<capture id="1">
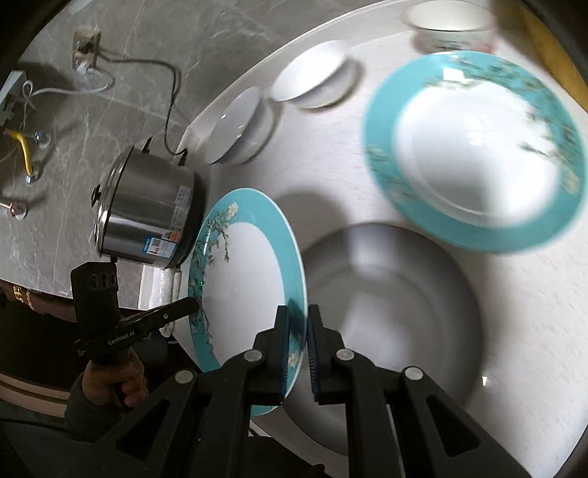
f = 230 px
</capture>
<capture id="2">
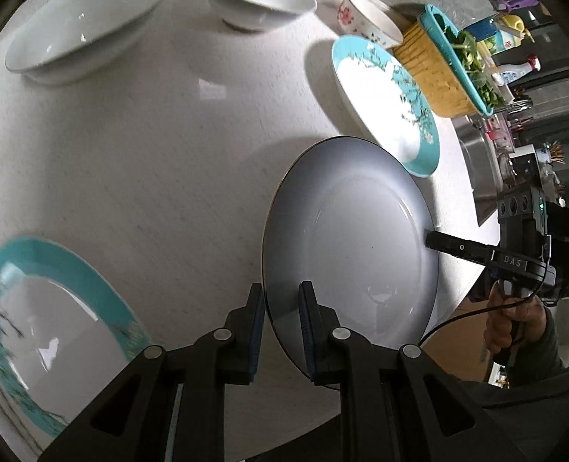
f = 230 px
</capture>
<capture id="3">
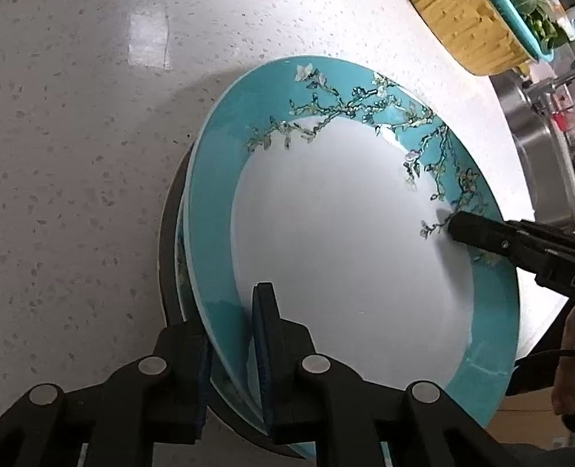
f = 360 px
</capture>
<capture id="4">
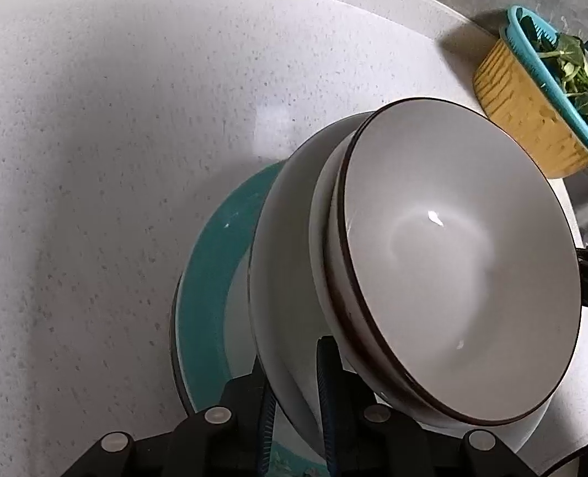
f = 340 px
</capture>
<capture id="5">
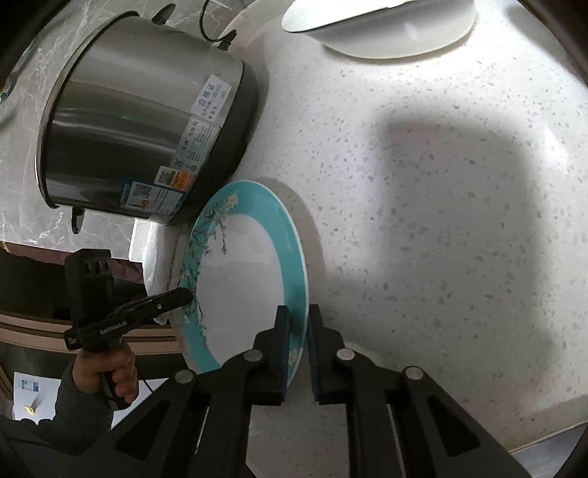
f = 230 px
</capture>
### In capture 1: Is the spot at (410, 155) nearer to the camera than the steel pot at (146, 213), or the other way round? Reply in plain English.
The spot at (410, 155) is nearer the lens.

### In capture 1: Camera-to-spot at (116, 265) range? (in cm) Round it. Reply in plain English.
I'd estimate 48 centimetres.

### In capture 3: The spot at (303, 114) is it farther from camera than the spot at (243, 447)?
Yes

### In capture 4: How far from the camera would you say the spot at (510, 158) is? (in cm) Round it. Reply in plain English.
About 14 centimetres from the camera.

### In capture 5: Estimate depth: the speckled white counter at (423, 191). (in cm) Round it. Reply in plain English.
Around 10 centimetres.

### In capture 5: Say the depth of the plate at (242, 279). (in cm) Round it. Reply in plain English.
Close to 18 centimetres.

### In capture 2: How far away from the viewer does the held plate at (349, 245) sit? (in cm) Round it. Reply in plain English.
The held plate at (349, 245) sits about 17 centimetres away.

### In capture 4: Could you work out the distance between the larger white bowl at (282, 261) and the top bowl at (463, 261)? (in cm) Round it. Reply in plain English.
Close to 10 centimetres.

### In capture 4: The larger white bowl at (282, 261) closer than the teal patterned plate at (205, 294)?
Yes

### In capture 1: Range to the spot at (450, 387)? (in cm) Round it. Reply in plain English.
Roughly 11 centimetres from the viewpoint.

